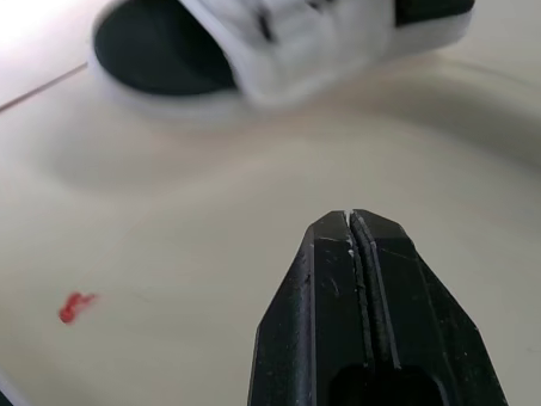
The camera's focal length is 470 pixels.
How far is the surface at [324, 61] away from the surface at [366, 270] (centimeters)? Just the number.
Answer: 15.2
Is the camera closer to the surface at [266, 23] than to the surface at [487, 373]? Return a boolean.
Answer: false
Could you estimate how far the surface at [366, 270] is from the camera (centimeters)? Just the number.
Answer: 7.0
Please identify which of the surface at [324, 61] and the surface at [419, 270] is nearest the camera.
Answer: surface at [419, 270]
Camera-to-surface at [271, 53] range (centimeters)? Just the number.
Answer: 18.7
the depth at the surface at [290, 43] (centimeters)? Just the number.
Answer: 18.8
